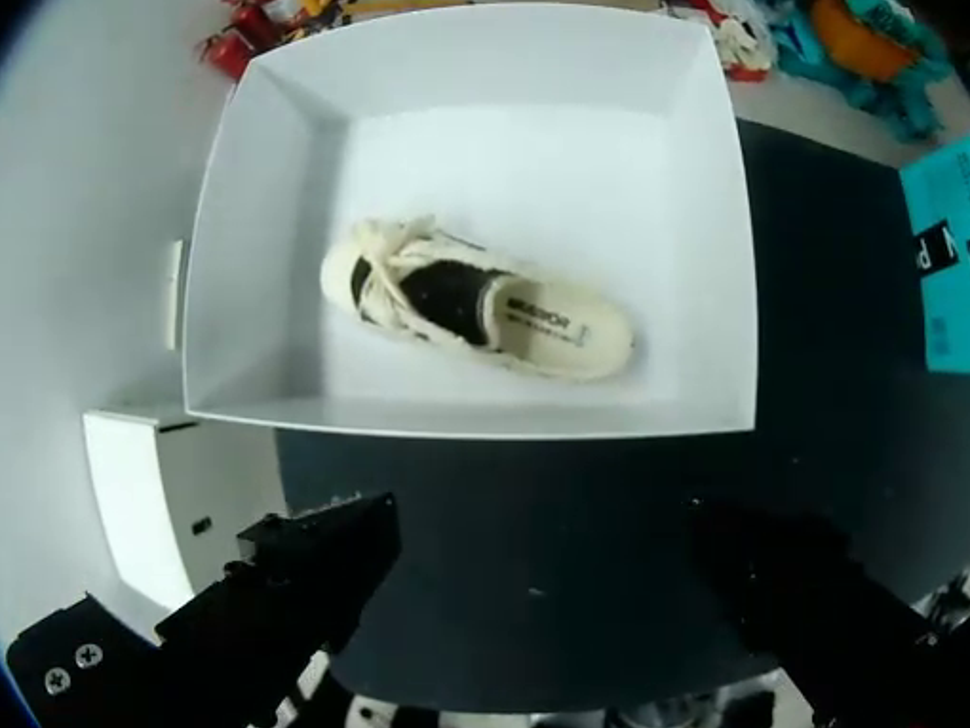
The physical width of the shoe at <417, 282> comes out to 6.9 cm.
